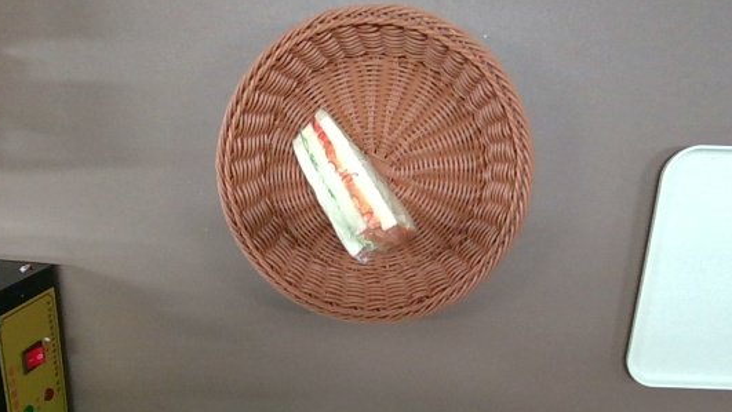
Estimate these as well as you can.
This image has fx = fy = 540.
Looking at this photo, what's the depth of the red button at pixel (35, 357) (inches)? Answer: 22 in
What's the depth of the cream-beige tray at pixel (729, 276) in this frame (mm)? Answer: 564 mm
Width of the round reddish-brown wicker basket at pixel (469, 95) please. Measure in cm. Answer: 29 cm
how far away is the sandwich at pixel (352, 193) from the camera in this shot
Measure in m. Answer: 0.46 m
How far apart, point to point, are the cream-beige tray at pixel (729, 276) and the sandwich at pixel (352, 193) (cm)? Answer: 42 cm
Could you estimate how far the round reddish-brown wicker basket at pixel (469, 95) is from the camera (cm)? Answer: 50 cm
